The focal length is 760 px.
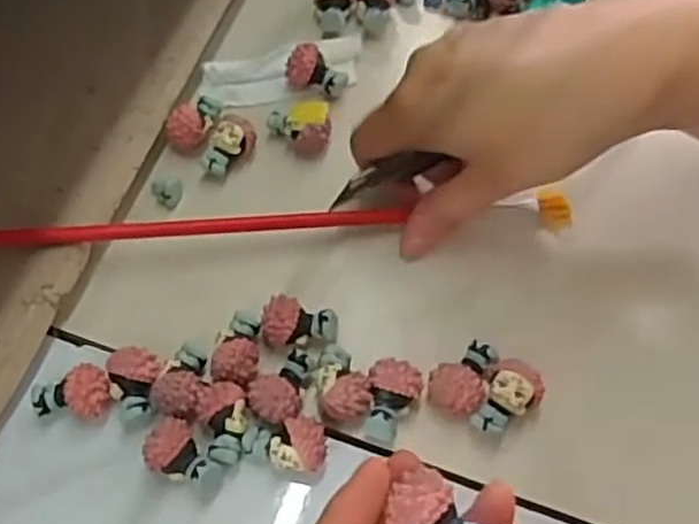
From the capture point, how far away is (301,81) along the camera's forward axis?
1.197 ft

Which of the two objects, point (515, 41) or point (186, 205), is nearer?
point (515, 41)

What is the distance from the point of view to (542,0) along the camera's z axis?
0.398 meters

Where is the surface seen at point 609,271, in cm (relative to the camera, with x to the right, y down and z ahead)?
(10.4, 0.5, 32.7)

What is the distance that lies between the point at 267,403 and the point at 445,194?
0.346ft

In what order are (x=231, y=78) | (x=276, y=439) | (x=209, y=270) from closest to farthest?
(x=276, y=439)
(x=209, y=270)
(x=231, y=78)

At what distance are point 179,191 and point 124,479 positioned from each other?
130 mm

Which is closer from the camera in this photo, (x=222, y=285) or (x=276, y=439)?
(x=276, y=439)

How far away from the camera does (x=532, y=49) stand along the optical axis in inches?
10.76

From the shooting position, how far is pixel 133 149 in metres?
0.330

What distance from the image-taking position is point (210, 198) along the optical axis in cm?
33.7

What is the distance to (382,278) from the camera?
0.323 meters

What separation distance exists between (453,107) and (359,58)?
0.386 ft

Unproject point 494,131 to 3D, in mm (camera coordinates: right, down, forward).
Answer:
(49, -45, 278)

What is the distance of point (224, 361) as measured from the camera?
10.84 inches

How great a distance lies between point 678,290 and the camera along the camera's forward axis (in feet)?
1.056

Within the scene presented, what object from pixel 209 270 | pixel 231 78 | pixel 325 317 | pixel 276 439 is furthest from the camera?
pixel 231 78

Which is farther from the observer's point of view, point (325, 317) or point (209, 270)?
point (209, 270)

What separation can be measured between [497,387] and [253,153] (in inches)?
5.91

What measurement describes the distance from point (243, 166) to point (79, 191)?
0.243ft

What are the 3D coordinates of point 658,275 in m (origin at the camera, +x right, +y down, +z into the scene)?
(0.122, 0.006, 0.326)

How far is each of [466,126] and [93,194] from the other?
6.18 inches

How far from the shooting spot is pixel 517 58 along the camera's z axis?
0.275 meters
